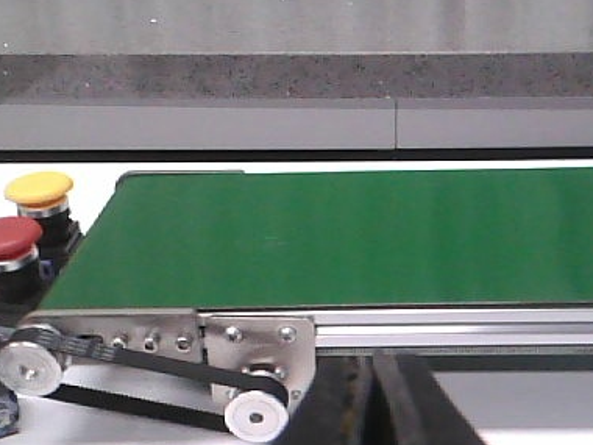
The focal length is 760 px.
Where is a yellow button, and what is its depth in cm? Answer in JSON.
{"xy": [44, 188], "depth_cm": 45.1}
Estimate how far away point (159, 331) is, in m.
0.34
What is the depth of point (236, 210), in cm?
43.3
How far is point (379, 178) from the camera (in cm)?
46.5
